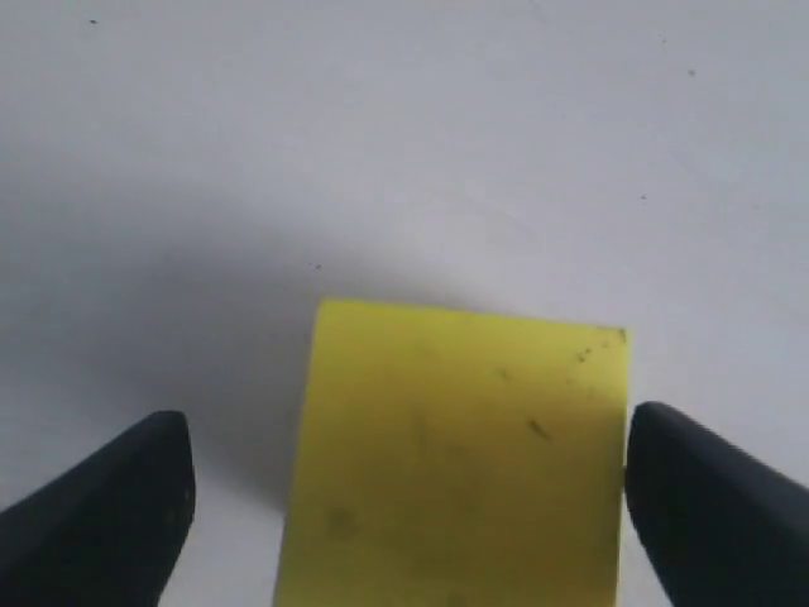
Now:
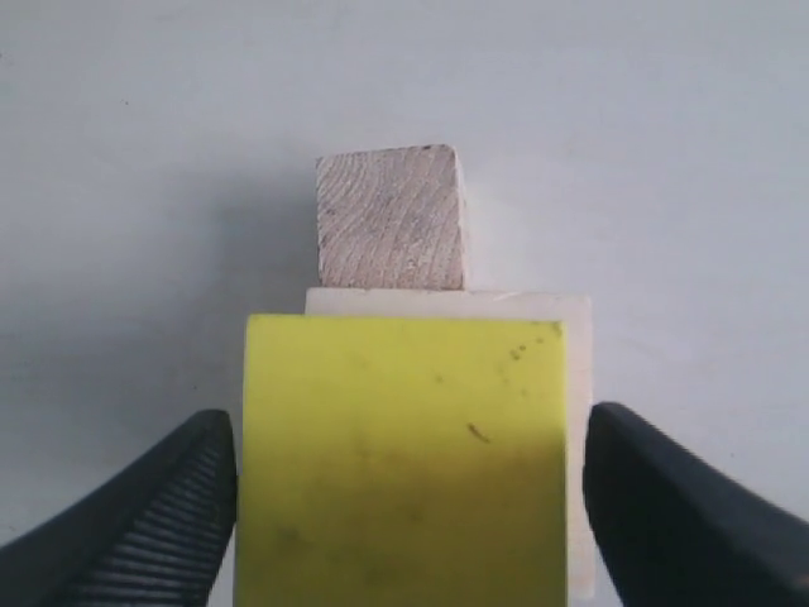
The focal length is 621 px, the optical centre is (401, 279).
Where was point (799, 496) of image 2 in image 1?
out of view
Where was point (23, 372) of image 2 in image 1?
out of view
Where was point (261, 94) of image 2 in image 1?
out of view
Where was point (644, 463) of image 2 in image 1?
on the gripper
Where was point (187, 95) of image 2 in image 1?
out of view
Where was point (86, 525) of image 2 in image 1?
on the gripper
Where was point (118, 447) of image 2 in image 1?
out of view
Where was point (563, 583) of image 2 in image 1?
moved
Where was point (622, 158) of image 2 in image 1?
out of view
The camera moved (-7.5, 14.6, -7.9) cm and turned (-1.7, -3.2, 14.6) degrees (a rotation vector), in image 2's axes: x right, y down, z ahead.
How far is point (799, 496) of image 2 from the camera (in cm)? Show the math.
In image 1: out of view, so can't triangulate
Depth ≈ 22.5 cm
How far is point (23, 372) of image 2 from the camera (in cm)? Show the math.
In image 1: out of view, so can't triangulate
Depth ≈ 28.9 cm
